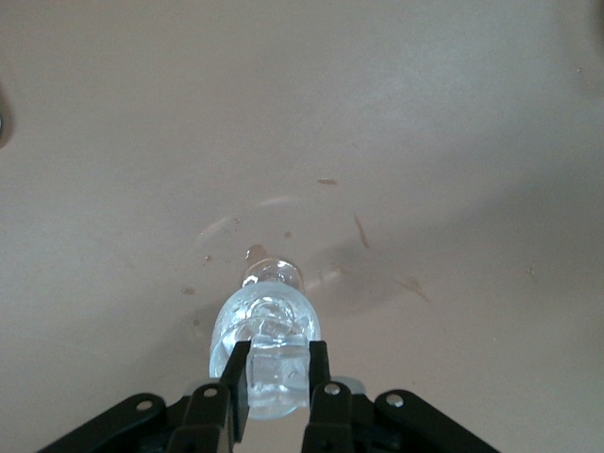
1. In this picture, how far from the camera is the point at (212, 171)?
39.4 cm
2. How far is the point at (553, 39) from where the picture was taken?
39.8 cm
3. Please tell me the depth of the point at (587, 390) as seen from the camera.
43.8 cm
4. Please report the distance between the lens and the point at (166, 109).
38.6 cm
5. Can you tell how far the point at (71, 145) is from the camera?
38.4 cm
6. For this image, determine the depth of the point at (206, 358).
41.2 cm
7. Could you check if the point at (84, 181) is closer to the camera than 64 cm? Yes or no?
yes
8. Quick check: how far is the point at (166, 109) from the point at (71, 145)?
10.8 cm
